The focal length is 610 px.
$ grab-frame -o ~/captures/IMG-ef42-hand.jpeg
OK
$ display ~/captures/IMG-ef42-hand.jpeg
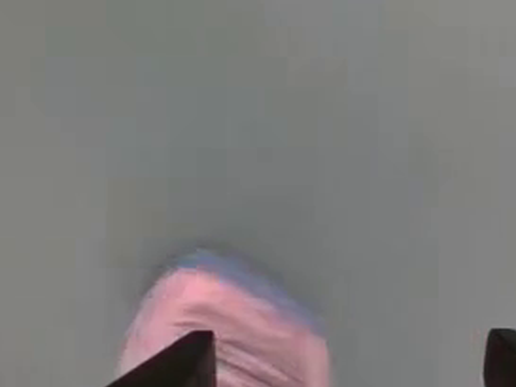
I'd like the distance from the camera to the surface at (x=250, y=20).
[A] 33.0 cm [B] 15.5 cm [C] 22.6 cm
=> B
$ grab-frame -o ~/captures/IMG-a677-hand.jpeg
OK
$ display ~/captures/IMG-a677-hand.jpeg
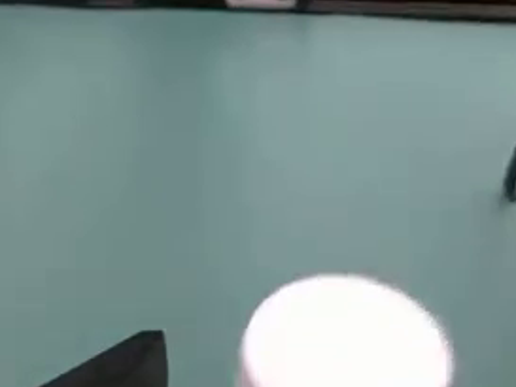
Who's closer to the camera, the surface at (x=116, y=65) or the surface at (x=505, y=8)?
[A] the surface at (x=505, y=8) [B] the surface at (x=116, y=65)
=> B
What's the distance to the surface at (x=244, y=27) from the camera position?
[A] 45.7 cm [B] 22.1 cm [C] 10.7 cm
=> A
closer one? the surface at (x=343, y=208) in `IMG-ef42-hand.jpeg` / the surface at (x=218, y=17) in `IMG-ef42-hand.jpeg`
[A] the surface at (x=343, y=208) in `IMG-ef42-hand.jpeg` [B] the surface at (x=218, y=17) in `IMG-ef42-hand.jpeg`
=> B
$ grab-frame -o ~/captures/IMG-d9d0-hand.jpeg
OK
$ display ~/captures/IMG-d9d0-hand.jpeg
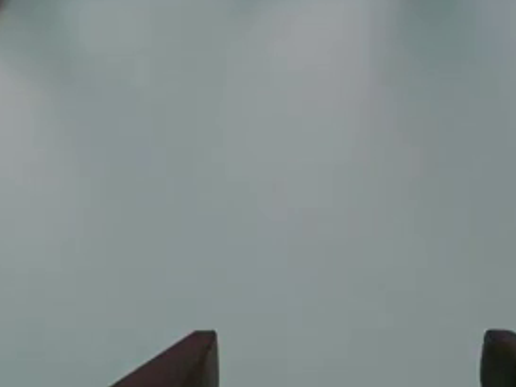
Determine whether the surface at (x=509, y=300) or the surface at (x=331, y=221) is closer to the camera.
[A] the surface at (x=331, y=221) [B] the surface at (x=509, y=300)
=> B
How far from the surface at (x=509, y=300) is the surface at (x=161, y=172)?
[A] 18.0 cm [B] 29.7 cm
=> A
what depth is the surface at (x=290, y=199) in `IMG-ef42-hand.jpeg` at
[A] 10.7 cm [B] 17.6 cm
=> B
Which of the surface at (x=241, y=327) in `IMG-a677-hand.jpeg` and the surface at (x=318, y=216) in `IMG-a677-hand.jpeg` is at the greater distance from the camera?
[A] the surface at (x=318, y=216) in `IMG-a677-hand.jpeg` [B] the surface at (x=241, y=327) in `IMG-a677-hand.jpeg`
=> A
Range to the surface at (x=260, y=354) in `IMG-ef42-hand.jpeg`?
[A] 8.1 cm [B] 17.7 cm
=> B
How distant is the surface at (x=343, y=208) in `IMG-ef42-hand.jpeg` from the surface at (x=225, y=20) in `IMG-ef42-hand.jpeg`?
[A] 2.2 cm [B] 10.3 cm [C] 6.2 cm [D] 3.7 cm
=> C
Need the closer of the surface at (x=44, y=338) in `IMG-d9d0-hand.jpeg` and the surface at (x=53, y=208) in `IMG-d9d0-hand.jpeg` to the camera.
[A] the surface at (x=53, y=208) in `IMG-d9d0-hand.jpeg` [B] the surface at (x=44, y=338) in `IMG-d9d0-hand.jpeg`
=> B
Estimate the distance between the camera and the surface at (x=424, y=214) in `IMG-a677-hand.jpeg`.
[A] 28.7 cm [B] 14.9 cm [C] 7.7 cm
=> A
